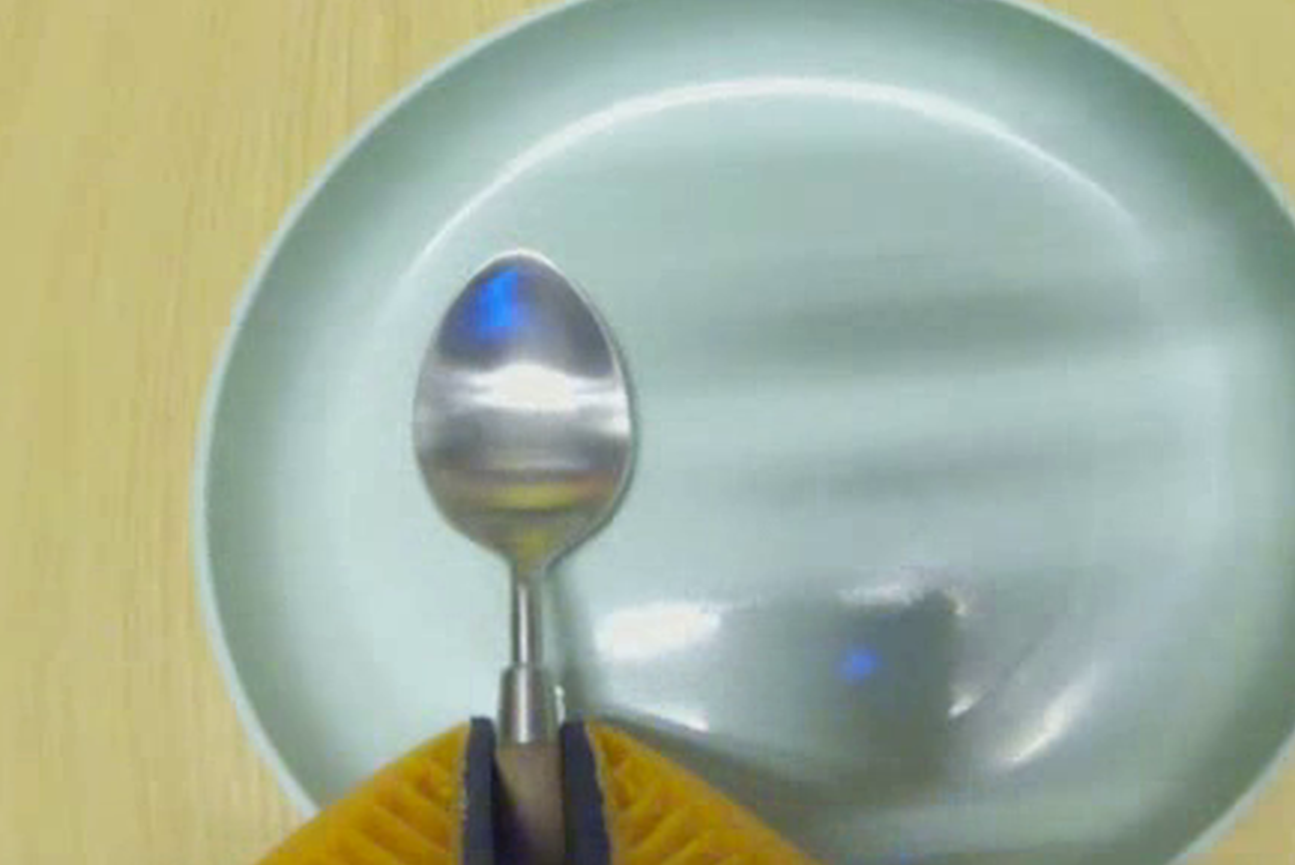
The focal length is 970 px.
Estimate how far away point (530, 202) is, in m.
0.197
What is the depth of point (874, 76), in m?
0.187
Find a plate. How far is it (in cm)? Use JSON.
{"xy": [961, 597], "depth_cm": 14.7}
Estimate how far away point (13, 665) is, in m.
0.182
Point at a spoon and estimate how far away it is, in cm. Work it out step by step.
Position in the image: (524, 411)
Opposite edges: (450, 521), (628, 467)
Apparent size = sqrt((628 - 450)^2 + (521 - 467)^2) = 186 px
True size: about 3.3 cm
Distance from the camera = focal length * true size / apparent size = 970 * 3.3 / 186 = 17.2 cm
